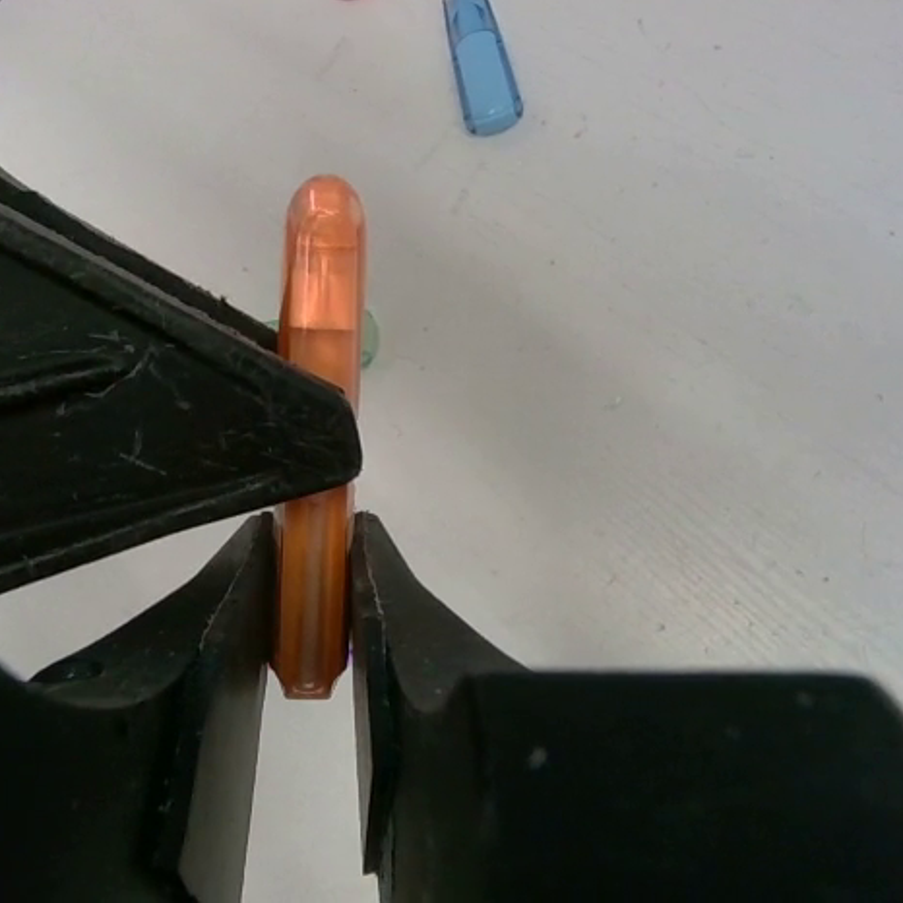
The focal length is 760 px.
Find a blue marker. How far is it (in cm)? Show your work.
Pixel: (489, 93)
Endpoints: (453, 63), (504, 51)
Apparent size = √((504 − 453)² + (63 − 51)²) = 52 px
Actual size ≈ 2.4 cm
Depth = focal length × actual size ÷ apparent size = 760 × 2.4 ÷ 52 = 35.1 cm
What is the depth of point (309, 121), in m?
0.393
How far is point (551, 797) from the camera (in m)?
0.031
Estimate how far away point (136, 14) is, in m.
0.458
